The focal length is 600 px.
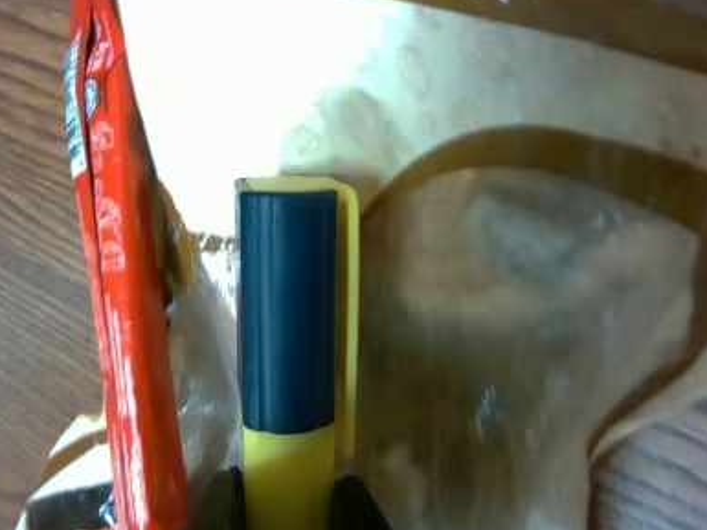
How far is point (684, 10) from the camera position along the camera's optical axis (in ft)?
0.30

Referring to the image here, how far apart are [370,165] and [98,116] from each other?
56 millimetres

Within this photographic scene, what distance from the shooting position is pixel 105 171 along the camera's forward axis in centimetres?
11.6

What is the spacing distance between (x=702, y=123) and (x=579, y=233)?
23 millimetres

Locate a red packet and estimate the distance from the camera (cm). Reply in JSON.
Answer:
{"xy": [116, 272], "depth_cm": 11.5}

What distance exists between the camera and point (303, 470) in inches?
3.29

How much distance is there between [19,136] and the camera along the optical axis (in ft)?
0.55

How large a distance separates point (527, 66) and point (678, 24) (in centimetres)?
2.1

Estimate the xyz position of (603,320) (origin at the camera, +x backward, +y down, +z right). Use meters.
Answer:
(-0.102, 0.009, 0.041)

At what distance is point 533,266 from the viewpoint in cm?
10.5

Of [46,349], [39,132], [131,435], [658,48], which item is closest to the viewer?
[658,48]

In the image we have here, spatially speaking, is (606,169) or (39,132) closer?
(606,169)

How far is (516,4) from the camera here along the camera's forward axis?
10.1 centimetres

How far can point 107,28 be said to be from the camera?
4.64 inches

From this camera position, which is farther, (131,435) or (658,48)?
(131,435)

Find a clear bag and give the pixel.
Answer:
[544,272]

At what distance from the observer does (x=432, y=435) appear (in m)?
0.12

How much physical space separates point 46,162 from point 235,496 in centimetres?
12.6

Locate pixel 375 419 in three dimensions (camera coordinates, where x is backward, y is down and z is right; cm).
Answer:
(-12.3, 3.2, 0.4)
